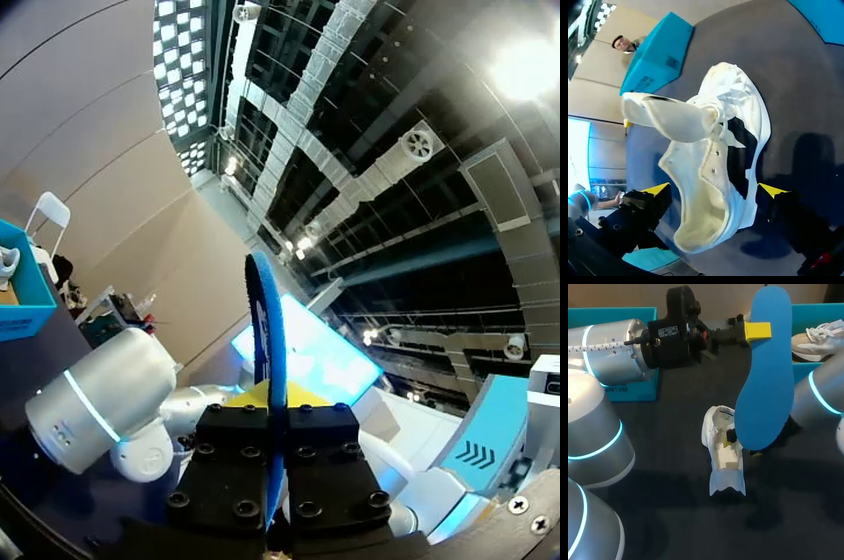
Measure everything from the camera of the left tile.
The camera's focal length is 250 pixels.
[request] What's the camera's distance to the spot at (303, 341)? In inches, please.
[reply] roughly 71 in
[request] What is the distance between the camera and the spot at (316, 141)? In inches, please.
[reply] roughly 205 in
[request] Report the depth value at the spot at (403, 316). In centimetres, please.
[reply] roughly 743 cm
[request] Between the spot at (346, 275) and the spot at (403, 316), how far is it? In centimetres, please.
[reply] roughly 237 cm
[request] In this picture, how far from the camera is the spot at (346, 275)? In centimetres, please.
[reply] roughly 807 cm
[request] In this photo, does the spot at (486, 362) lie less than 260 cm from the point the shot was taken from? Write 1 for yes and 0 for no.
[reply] 0
